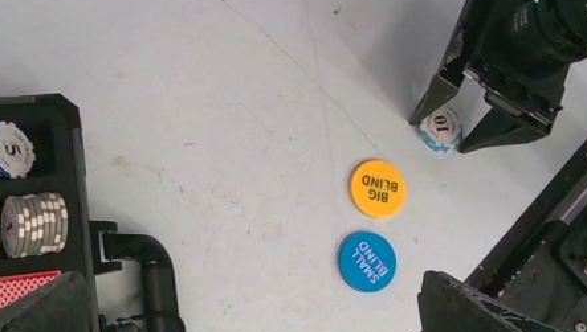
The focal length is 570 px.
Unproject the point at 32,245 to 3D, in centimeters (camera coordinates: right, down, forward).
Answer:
(-16.3, 5.0, 34.3)

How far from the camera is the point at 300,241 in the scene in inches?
18.17

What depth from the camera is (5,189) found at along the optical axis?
1.163ft

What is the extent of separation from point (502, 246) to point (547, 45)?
7.68 inches

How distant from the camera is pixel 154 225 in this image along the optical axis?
429 mm

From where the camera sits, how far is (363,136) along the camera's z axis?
503 mm

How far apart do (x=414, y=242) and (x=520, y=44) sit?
0.580 ft

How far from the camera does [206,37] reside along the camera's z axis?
0.482m

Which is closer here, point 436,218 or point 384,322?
point 384,322

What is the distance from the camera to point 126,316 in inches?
15.58

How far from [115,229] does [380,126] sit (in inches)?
9.81

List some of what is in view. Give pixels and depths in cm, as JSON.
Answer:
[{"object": "blue disc", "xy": [367, 261], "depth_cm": 46.9}, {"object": "yellow disc", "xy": [378, 188], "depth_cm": 48.9}, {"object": "case", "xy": [76, 179], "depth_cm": 36.8}]

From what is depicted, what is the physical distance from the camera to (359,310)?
0.462 meters

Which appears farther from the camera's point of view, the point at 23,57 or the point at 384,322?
the point at 384,322

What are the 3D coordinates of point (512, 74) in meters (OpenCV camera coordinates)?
(0.161, -0.066, 0.438)

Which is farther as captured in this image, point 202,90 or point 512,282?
point 512,282

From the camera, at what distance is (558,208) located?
1.813 ft

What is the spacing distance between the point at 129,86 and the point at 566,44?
31.8 cm
